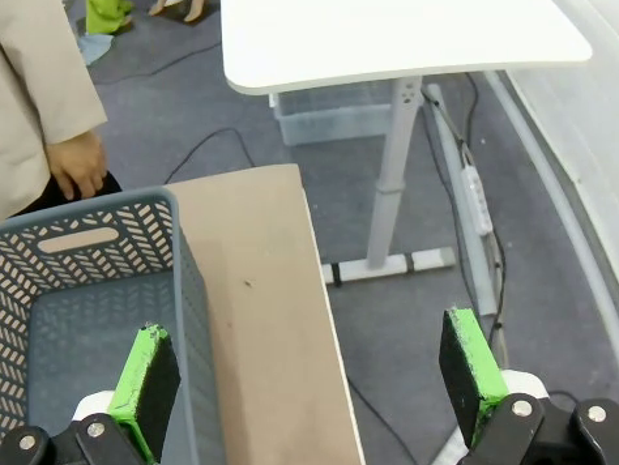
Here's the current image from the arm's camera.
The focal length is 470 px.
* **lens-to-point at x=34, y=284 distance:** 44cm.
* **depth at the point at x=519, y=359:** 126cm.
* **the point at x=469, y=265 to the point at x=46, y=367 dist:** 126cm.
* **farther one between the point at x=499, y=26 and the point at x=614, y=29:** The point at x=614, y=29.
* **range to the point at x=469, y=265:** 142cm.
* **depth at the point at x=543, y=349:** 127cm.
